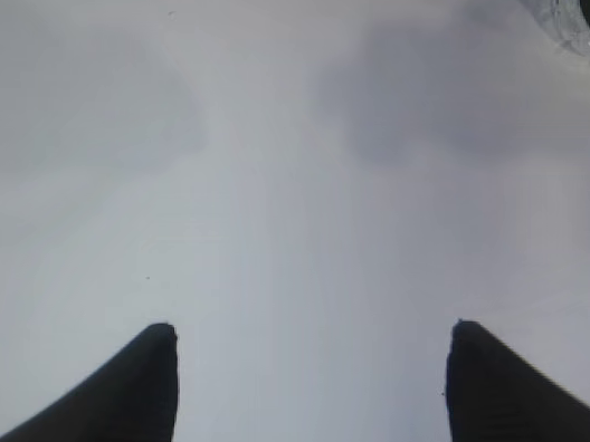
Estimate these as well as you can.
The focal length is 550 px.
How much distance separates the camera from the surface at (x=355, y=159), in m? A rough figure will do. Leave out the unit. 0.26
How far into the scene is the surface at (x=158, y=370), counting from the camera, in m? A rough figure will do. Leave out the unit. 0.10
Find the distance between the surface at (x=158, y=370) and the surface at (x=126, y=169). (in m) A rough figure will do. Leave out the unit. 0.17
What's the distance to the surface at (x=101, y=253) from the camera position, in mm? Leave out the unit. 265
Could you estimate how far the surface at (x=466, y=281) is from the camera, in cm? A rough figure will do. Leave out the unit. 27
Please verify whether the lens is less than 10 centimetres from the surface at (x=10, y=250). No.
